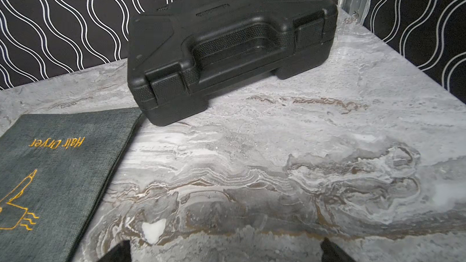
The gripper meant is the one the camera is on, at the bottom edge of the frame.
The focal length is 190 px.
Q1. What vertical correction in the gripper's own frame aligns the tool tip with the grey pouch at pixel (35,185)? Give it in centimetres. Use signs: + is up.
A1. -4.4

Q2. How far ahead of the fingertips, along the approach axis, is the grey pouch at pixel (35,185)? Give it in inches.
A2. 4.2

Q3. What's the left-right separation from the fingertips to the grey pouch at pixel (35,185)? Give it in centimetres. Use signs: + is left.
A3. +21.3

